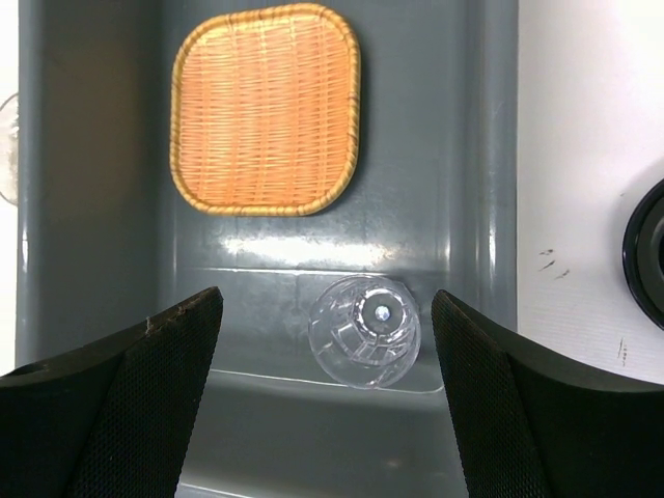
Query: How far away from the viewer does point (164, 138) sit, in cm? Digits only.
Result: 43.9
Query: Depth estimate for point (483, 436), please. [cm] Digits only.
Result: 9.5
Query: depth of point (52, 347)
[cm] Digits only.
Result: 33.5
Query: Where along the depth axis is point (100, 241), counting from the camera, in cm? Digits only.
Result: 37.6
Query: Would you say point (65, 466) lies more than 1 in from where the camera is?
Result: yes
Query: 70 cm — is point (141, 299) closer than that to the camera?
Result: yes
